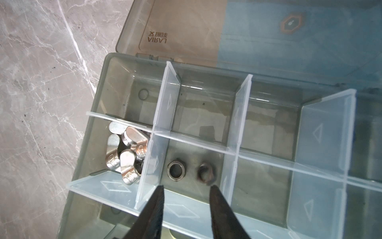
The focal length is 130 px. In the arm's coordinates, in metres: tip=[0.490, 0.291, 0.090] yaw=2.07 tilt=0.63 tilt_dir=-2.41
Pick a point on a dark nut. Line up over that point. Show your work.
Dark nut: pixel (206, 173)
Going straight down, the gripper lands at: (194, 168)
Offset right in the picture ≈ 0.014 m
Offset up in the picture ≈ -0.004 m
Picture right, in the arm's axes = (cos(yaw), sin(yaw)) = (cos(2.07), sin(2.07)) = (-0.479, 0.878)
Picture up, in the arm's axes = (-sin(yaw), cos(yaw)) = (-0.878, -0.479)
Move = offset right * picture right + offset up * picture up = 0.014 * (-0.479, 0.878) + (-0.004) * (-0.878, -0.479) = (-0.003, 0.014) m
Target = tip + move = (0.490, 0.291) + (-0.003, 0.014) = (0.487, 0.305) m
Length of the move = sqrt((-0.003)^2 + 0.014^2) = 0.014 m
Lined up to begin with (within 0.02 m)? 0.014 < 0.02, so yes
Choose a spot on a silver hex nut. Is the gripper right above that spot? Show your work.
Silver hex nut: pixel (176, 171)
Going straight down, the gripper lands at: (194, 168)
Offset right in the picture ≈ -0.022 m
Offset up in the picture ≈ -0.002 m
Picture right, in the arm's axes = (cos(yaw), sin(yaw)) = (cos(2.07), sin(2.07)) = (-0.479, 0.878)
Picture up, in the arm's axes = (-sin(yaw), cos(yaw)) = (-0.878, -0.479)
Move = offset right * picture right + offset up * picture up = -0.022 * (-0.479, 0.878) + (-0.002) * (-0.878, -0.479) = (0.012, -0.018) m
Target = tip + move = (0.490, 0.291) + (0.012, -0.018) = (0.502, 0.273) m
Length of the move = sqrt(0.012^2 + (-0.018)^2) = 0.022 m
Lined up (within 0.02 m)? 0.022 >= 0.02, so no
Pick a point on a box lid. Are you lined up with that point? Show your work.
Box lid: pixel (186, 31)
Going straight down, the gripper lands at: (194, 168)
Offset right in the picture ≈ -0.010 m
Offset up in the picture ≈ 0.173 m
Picture right, in the arm's axes = (cos(yaw), sin(yaw)) = (cos(2.07), sin(2.07)) = (-0.479, 0.878)
Picture up, in the arm's axes = (-sin(yaw), cos(yaw)) = (-0.878, -0.479)
Move = offset right * picture right + offset up * picture up = -0.010 * (-0.479, 0.878) + 0.173 * (-0.878, -0.479) = (-0.147, -0.092) m
Target = tip + move = (0.490, 0.291) + (-0.147, -0.092) = (0.343, 0.199) m
Length of the move = sqrt((-0.147)^2 + (-0.092)^2) = 0.173 m
Lined up (within 0.02 m)? 0.173 >= 0.02, so no
